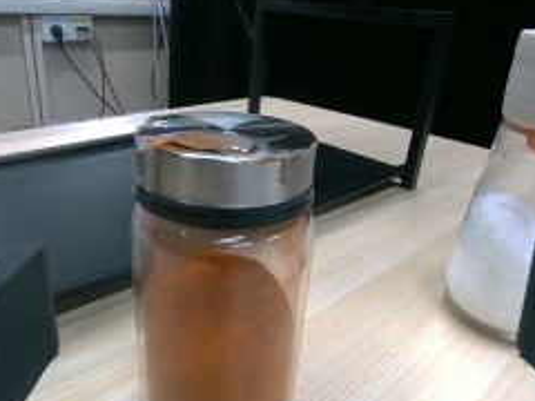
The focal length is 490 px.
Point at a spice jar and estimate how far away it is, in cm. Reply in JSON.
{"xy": [221, 217], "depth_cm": 12.2}
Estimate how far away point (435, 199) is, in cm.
38.3
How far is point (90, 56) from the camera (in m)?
1.69
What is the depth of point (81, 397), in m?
0.18
